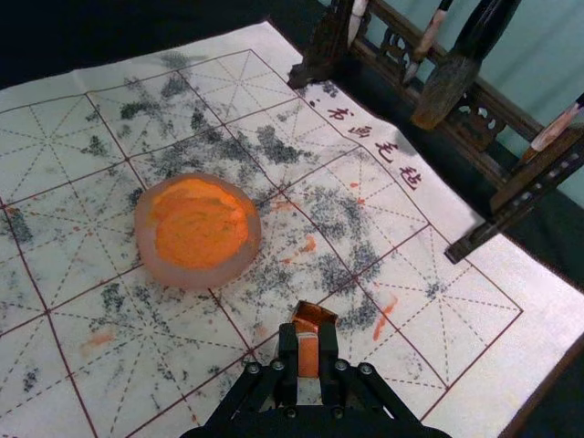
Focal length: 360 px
How far does the small orange-ended block located at (307, 356) sit from pixel (40, 71)?
approx 15.4 inches
How far does pixel (148, 349) sit from pixel (383, 229)?
approx 8.1 inches
How far does pixel (144, 156) sit from pixel (446, 399)?
approx 12.1 inches
